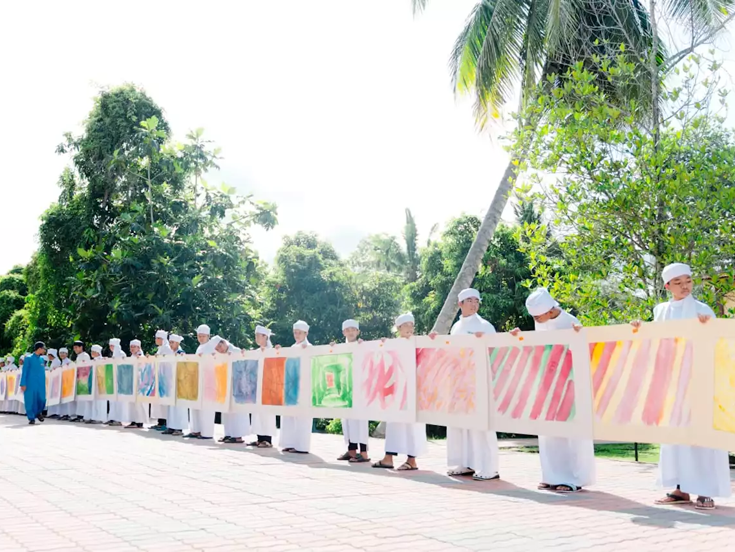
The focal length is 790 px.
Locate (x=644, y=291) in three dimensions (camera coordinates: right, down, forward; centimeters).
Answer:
(463, 26, 1322)

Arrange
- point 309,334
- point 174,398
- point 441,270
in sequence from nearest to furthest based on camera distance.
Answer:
point 174,398
point 441,270
point 309,334

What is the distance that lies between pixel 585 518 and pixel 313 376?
5.81 m

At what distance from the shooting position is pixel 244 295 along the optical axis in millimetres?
25905

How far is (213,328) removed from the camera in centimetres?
2449

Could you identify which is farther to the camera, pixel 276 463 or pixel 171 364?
pixel 171 364

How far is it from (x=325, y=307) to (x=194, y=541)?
1460 inches

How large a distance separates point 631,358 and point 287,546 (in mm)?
3570

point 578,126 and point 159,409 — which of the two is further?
point 159,409

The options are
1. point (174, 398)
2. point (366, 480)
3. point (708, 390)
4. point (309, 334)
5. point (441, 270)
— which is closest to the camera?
point (708, 390)

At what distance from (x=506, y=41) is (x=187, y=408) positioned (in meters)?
10.5

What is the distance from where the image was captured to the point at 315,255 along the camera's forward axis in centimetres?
4332

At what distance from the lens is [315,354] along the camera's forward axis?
11.4m

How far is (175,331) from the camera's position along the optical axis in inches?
947

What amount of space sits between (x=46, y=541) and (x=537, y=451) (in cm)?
1043

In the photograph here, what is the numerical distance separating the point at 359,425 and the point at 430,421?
204 cm

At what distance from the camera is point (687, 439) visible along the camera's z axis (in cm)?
632

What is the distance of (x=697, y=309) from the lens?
705 cm

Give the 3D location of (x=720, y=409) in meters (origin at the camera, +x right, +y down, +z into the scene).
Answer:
(2.74, 1.04, 6.13)

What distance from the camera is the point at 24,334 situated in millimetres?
34321

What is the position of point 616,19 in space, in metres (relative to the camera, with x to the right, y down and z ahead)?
(4.90, -5.04, 15.55)

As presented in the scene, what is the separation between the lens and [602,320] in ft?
41.4

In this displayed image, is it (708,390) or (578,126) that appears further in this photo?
(578,126)
